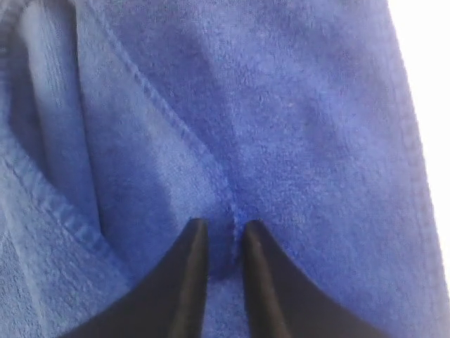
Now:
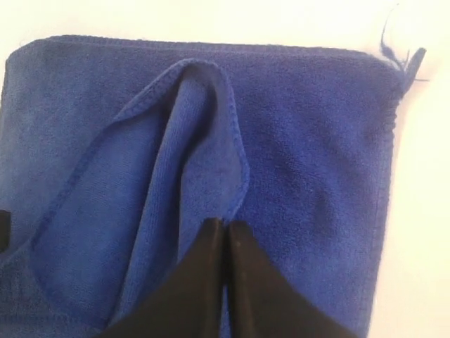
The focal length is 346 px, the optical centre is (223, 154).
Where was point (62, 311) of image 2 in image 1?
out of view
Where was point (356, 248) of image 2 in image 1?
[384, 159]
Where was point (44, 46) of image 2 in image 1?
out of view
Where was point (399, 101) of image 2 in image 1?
out of view
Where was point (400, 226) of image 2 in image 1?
[438, 100]
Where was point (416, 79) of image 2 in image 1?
out of view
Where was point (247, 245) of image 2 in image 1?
on the gripper
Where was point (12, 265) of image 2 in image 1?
out of view
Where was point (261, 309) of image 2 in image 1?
on the gripper
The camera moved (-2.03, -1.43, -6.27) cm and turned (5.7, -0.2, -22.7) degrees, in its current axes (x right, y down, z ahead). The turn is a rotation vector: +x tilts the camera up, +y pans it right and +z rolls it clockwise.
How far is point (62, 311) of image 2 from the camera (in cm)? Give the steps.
In image 1: out of view, so can't triangulate
Estimated depth ≈ 20.6 cm
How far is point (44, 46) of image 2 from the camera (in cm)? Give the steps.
In image 1: out of view, so can't triangulate
Estimated depth ≈ 28.0 cm
